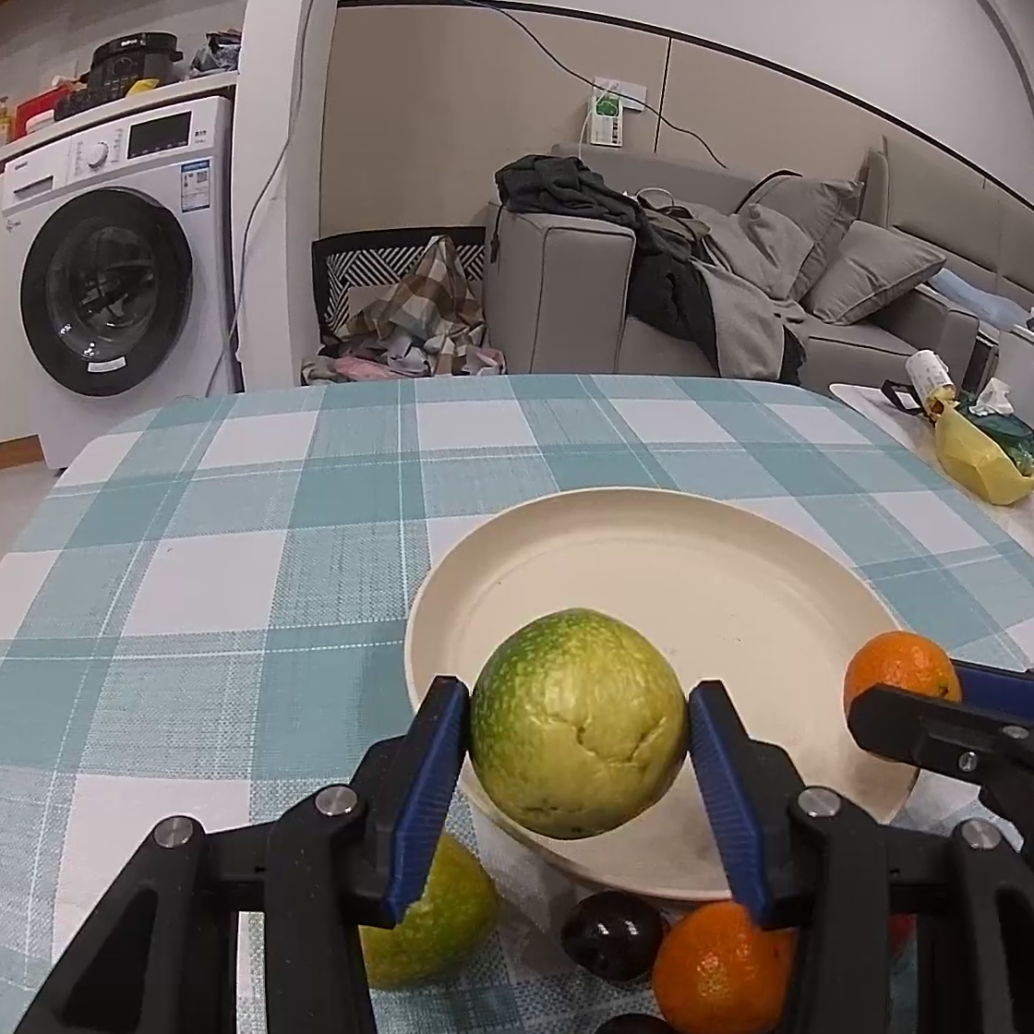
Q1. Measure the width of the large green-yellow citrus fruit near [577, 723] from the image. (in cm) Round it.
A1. I'd say 5 centimetres.

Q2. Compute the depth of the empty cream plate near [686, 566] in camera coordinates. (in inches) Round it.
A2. 13 inches, roughly.

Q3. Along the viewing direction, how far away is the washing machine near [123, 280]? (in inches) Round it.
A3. Close to 43 inches.

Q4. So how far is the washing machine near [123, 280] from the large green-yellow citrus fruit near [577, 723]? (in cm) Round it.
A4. Around 180 centimetres, point to point.

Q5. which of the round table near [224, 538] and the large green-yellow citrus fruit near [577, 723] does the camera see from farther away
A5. The more distant is the round table.

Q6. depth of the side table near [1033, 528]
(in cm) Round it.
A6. Maybe 68 centimetres.

